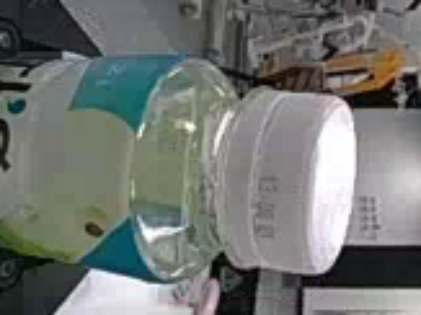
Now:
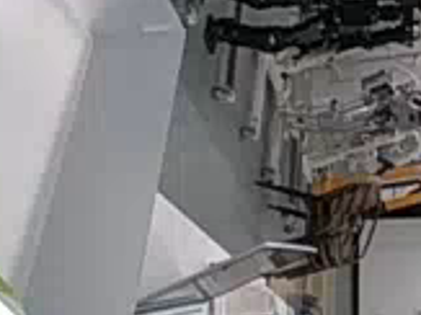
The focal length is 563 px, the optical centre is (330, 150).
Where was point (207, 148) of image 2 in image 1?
[145, 24]
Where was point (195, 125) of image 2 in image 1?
out of view
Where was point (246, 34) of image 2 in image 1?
out of view
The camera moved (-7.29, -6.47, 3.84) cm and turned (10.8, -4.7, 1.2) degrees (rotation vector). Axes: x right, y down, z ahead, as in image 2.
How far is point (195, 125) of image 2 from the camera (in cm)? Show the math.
Match in image 1: out of view, so can't triangulate
Depth ≈ 297.2 cm
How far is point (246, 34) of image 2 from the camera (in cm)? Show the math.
Match in image 1: out of view, so can't triangulate
Depth ≈ 307.4 cm
